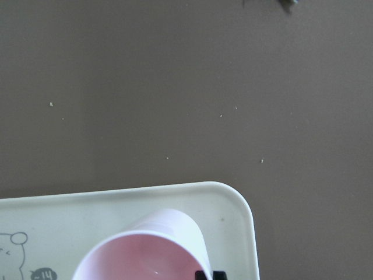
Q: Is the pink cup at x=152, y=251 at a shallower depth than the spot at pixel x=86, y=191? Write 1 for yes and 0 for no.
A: 1
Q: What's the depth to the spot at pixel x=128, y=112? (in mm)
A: The camera is 255 millimeters from the spot at pixel x=128, y=112.
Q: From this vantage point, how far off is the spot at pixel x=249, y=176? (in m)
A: It's 0.236 meters away.
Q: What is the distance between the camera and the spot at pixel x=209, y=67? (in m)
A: The spot at pixel x=209, y=67 sits about 0.244 meters away.
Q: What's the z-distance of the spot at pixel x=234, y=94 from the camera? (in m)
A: About 0.240 meters from the camera.
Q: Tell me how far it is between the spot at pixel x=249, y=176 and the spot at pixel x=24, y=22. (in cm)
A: 27.1 centimeters
